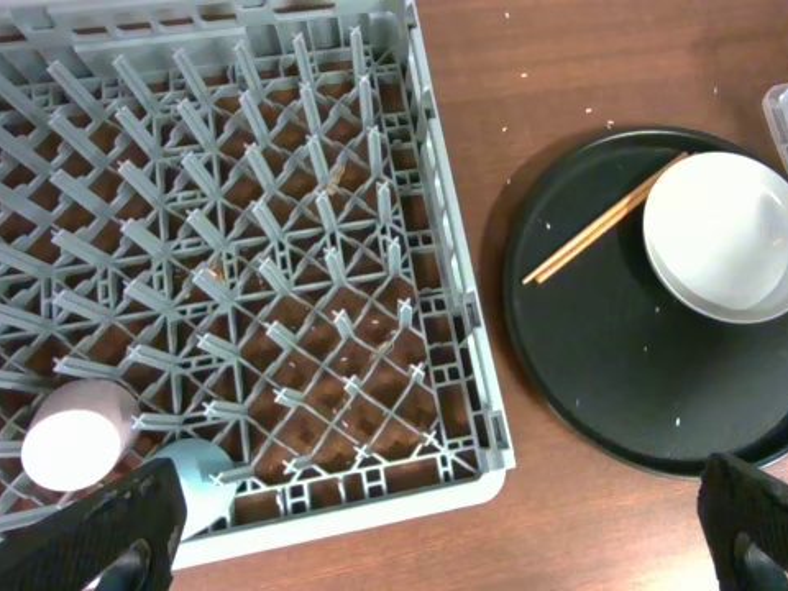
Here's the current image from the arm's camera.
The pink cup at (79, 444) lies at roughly 14.5 in from the camera.
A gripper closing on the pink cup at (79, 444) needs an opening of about 2.8 in.
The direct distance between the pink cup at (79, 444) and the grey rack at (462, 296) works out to 11.8 in.
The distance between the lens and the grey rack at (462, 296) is 17.6 in.
